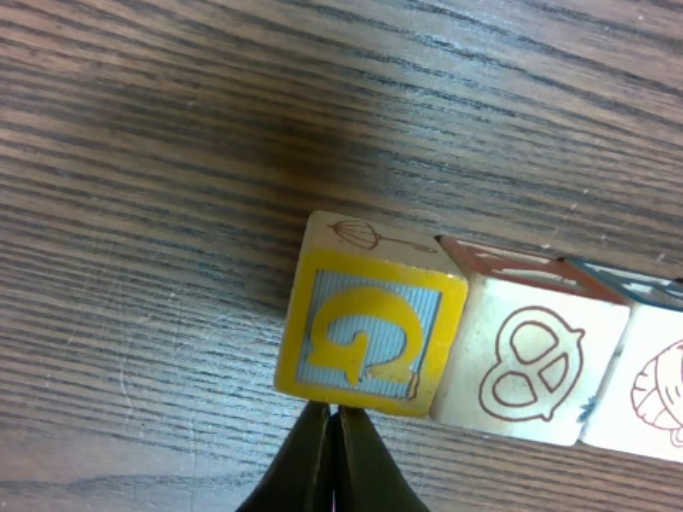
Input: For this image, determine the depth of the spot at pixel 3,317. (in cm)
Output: 11.2 cm
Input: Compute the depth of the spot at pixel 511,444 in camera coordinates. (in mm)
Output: 125 mm
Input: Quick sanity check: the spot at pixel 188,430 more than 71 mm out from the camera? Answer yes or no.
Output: yes
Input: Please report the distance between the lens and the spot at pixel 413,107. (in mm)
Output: 100 mm
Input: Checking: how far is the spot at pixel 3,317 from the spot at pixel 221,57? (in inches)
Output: 3.3 in
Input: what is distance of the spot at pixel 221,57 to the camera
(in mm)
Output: 96 mm
